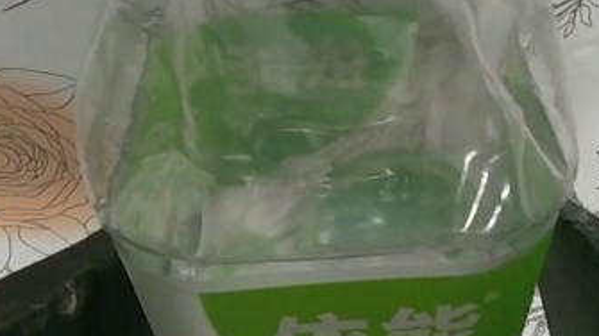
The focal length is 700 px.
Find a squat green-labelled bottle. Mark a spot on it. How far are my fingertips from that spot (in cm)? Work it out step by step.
Where the fingertips would meet: pixel (362, 200), depth: about 14.9 cm
Squat green-labelled bottle: pixel (328, 129), depth: about 8.4 cm
Ahead = object depth - fingertip depth = 8.4 - 14.9 = -6.5 cm
Right of the fingertips: about -0.5 cm
Down from the fingertips: about -1.7 cm
Total distance = sqrt(ahead^2 + right^2 + down^2) = sqrt((-6.5)^2 + (-0.5)^2 + (-1.7)^2) = 6.7 cm
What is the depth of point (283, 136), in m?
0.083
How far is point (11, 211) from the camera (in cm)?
15.0
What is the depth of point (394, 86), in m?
0.087
